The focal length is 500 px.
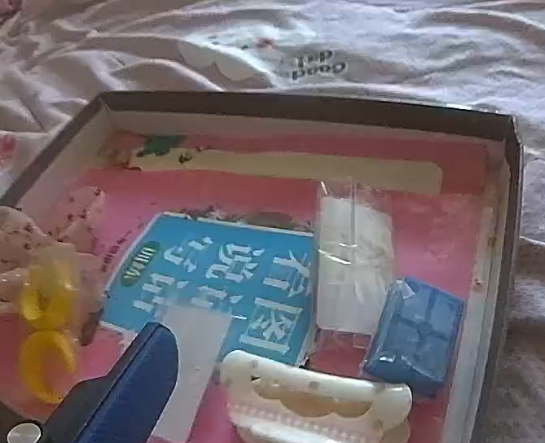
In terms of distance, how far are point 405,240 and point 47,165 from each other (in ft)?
0.825

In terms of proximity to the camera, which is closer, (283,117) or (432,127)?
(432,127)

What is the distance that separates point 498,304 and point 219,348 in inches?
4.77

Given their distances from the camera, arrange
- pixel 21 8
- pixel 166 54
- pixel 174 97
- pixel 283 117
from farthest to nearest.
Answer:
1. pixel 21 8
2. pixel 166 54
3. pixel 174 97
4. pixel 283 117

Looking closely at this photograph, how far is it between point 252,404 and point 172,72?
32.6cm

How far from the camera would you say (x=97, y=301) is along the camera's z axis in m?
0.257

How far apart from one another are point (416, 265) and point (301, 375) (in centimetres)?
8.9

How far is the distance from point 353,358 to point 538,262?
98 millimetres

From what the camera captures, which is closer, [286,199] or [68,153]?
[286,199]

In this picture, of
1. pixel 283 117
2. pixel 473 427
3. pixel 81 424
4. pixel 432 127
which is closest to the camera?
pixel 81 424

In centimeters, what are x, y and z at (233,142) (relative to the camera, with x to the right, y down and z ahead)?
(-2.7, -5.3, 33.8)

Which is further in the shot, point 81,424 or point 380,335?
point 380,335

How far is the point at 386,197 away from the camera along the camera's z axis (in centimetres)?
27.3

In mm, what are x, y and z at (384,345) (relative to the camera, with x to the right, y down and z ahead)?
(40, 47, 179)

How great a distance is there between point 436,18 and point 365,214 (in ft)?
0.854

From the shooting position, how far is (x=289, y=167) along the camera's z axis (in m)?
0.308

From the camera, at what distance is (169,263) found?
275mm

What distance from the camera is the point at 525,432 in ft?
0.553

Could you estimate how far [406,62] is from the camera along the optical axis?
1.196 feet

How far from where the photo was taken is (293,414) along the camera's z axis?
175mm

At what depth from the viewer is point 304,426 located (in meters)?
0.171

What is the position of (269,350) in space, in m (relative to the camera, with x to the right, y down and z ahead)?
(-0.003, 0.059, 0.227)

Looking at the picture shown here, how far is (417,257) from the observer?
0.241 meters
